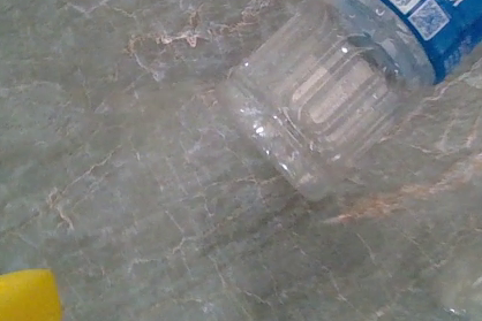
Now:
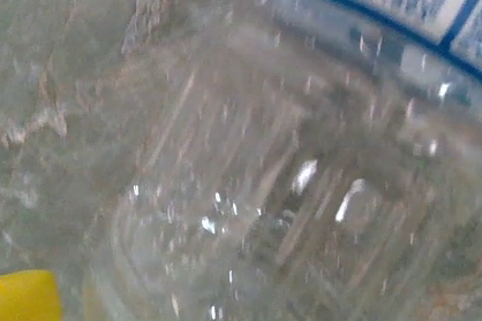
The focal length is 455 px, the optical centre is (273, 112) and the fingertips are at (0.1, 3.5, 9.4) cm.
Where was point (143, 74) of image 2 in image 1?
[249, 28]
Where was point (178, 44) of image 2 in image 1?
[273, 19]
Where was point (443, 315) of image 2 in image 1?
[373, 213]
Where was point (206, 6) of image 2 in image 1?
[295, 5]
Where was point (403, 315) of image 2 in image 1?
[349, 206]
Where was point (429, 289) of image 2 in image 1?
[369, 195]
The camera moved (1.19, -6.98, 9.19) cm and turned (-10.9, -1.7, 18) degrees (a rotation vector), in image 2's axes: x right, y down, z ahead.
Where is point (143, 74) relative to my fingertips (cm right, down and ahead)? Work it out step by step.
Match in image 1: (249, 28)
Lens distortion: small
Without the rotation = (249, 28) rotated by (10.9, 1.7, -18) degrees = (221, -54)
Parallax in y = -54 − 74 = -128 px
Pixels from centre = -54 − 112 = -166 px
Depth = (focal length × move down − pixels from centre × move ahead) ÷ parallax = (455 × (-6.98) − (-166) × 9.19) ÷ (-128) = (-3175.9 − (-1525.54)) ÷ (-128) = -1650.36 ÷ (-128) = 12.9 cm
Right of the camera = (x − centre x) × depth ÷ focal length = (143 − 273) × 12.9 ÷ 455 = -3.7 cm
Down from the camera = (y − centre y) × depth ÷ focal length = (74 − 112) × 12.9 ÷ 455 = -1.1 cm
From the fingertips = (right, down, depth) − fingertips = (-3.7, -1.1, 12.9) − (0.1, 3.5, 9.4) = (-3.8, -4.6, 3.5) cm
Would the fingertips close on that exact spot? no
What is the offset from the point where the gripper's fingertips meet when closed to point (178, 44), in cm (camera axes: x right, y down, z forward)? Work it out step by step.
Match in image 1: (273, 19)
Lens distortion: small
Without the rotation = (273, 19) rotated by (10.9, 1.7, -18) degrees = (242, -72)
Parallax in y = -72 − 44 = -116 px
Pixels from centre = -72 − 112 = -184 px
Depth = (focal length × move down − pixels from centre × move ahead) ÷ parallax = (455 × (-6.98) − (-184) × 9.19) ÷ (-116) = (-3175.9 − (-1690.96)) ÷ (-116) = -1484.94 ÷ (-116) = 12.8 cm
Right of the camera = (x − centre x) × depth ÷ focal length = (178 − 273) × 12.8 ÷ 455 = -2.7 cm
Down from the camera = (y − centre y) × depth ÷ focal length = (44 − 112) × 12.8 ÷ 455 = -1.9 cm
From the fingertips = (right, down, depth) − fingertips = (-2.7, -1.9, 12.8) − (0.1, 3.5, 9.4) = (-2.8, -5.4, 3.4) cm
Would the fingertips close on that exact spot? no
